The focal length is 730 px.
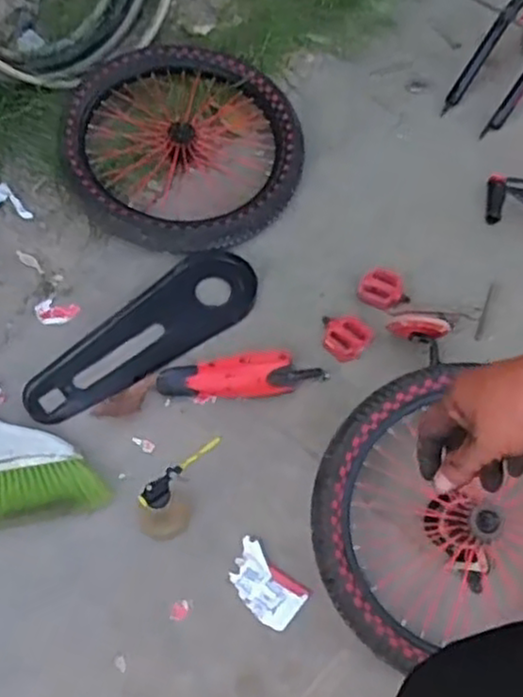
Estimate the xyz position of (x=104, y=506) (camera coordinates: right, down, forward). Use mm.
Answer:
(-256, 259, 1149)

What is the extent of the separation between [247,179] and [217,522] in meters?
0.769

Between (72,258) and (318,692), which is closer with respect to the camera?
(318,692)

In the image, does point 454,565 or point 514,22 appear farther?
point 514,22

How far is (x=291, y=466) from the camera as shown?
1.259 metres

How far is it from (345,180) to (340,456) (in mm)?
679

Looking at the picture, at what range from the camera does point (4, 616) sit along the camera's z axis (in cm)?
107.2

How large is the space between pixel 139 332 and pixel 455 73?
950 mm

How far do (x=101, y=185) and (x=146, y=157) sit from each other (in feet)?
0.379

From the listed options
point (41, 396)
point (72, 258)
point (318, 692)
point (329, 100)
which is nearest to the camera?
point (318, 692)

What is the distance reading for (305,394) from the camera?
4.287 ft

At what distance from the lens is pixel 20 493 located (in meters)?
1.133

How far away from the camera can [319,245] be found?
1486mm

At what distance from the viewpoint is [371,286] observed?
1.446 m

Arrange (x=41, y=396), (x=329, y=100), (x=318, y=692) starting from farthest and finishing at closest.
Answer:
(x=329, y=100), (x=41, y=396), (x=318, y=692)

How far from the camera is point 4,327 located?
1.338 metres

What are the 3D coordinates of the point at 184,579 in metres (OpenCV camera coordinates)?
(-0.123, 0.369, 1.126)

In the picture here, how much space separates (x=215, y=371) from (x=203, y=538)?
303 millimetres

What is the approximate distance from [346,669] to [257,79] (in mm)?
1228

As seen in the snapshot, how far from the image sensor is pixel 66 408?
124.4cm

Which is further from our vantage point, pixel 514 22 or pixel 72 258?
pixel 514 22

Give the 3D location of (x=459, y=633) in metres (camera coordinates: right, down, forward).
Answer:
(0.296, 0.431, 1.101)

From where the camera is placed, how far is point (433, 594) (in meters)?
1.115
